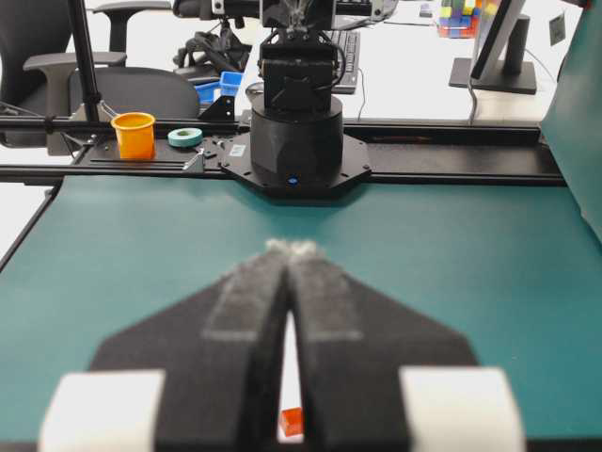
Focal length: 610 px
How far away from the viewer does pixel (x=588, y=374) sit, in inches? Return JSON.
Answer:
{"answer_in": 21.0}
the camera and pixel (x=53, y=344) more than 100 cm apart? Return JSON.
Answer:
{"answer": false}
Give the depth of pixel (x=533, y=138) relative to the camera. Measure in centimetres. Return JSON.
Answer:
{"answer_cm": 94.5}
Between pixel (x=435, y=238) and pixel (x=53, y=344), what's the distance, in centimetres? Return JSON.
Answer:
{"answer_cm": 42.6}
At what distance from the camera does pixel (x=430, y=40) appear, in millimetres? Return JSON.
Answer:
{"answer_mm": 1501}
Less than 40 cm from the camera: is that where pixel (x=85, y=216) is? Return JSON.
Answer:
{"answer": false}
